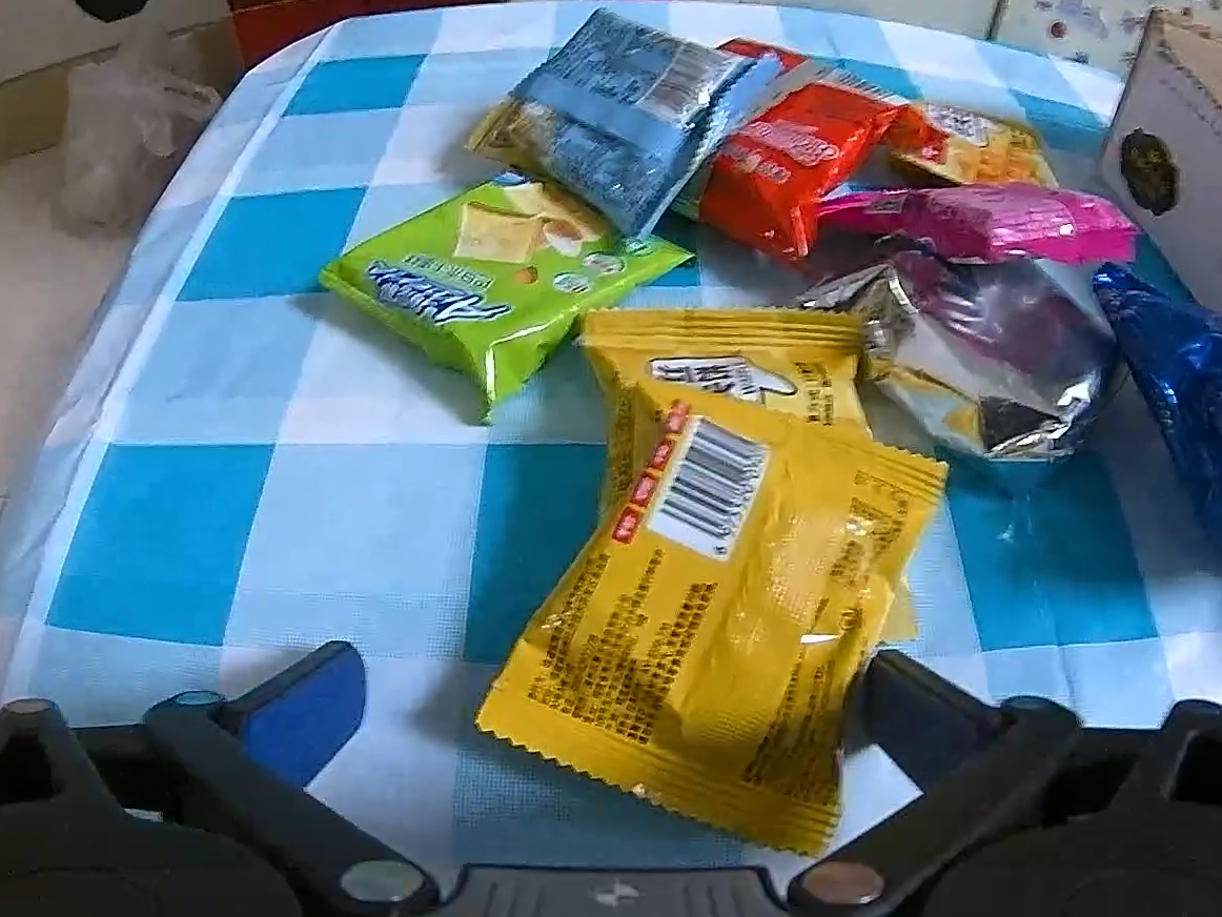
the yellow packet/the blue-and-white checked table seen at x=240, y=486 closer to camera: the yellow packet
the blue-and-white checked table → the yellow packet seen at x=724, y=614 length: 12.0 centimeters
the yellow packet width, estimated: 5.6 centimeters
